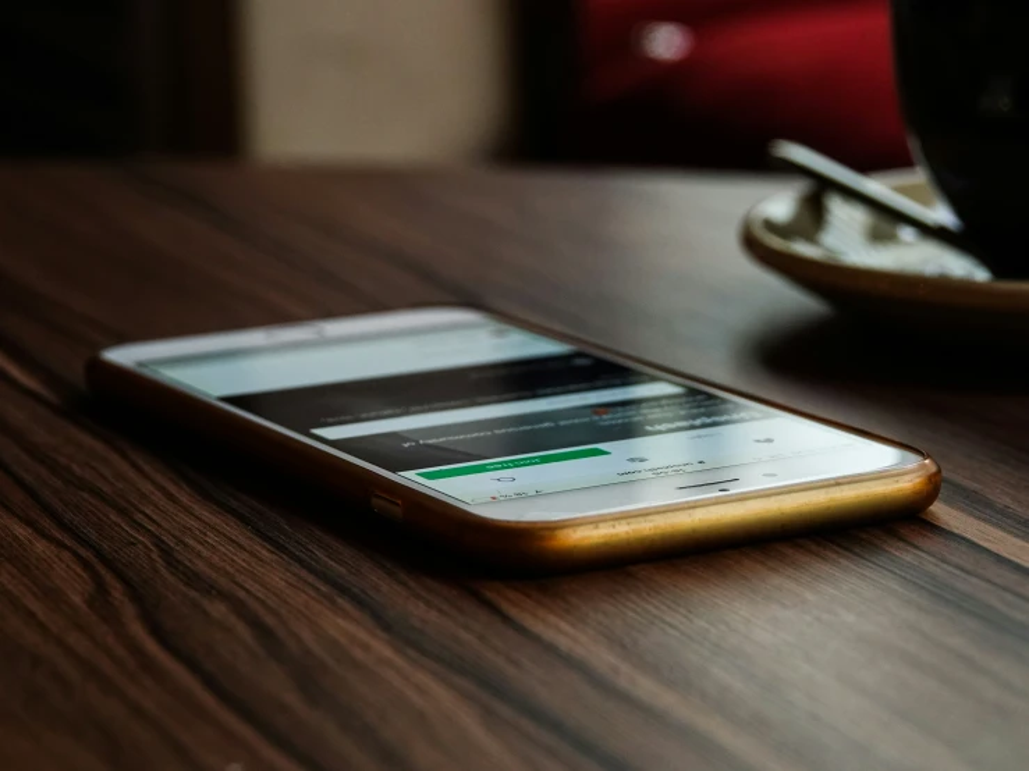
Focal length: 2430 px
Question: Depth to the gold phone case, please. (in centimetres)
Answer: It's about 32.8 centimetres away.

Question: Depth reading at the smartphone, in centimetres?
Answer: Looks like 37.4 centimetres.

